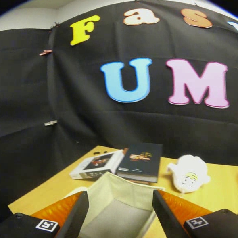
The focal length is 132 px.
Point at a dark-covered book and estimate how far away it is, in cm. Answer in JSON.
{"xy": [141, 161], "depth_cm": 52.9}
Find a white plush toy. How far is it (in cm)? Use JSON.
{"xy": [189, 173], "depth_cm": 44.4}
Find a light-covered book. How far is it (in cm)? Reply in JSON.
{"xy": [96, 165], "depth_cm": 58.4}
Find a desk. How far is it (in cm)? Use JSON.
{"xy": [222, 194], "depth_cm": 38.9}
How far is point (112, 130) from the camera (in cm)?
91.8
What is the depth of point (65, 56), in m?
0.79
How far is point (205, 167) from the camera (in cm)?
47.2
